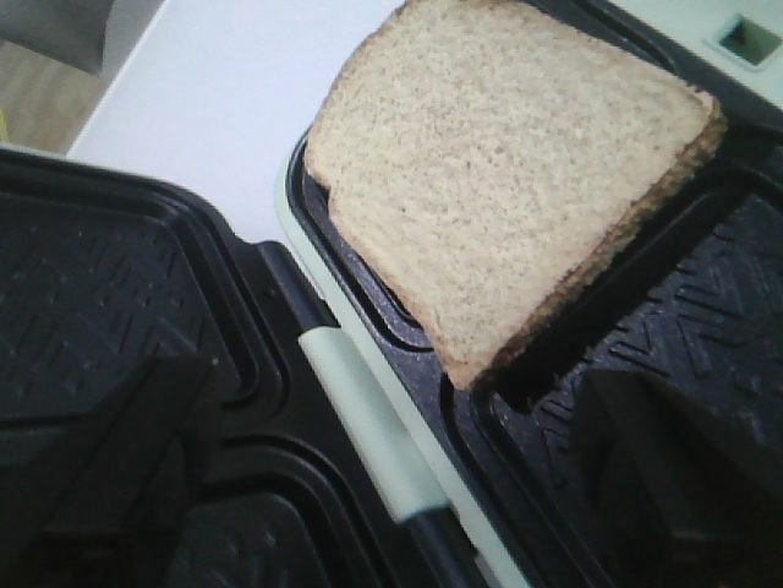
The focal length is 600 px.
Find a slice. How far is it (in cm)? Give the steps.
Pixel: (493, 150)
Opposite edges: (373, 267), (599, 40)
Apparent size = √((599 − 373)² + (267 − 40)²) = 320 px
Actual size ≈ 10.1 cm
Depth = focal length × actual size ÷ apparent size = 600 × 10.1 ÷ 320 = 18.9 cm
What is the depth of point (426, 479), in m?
0.194
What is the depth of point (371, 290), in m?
0.228
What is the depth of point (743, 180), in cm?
16.1
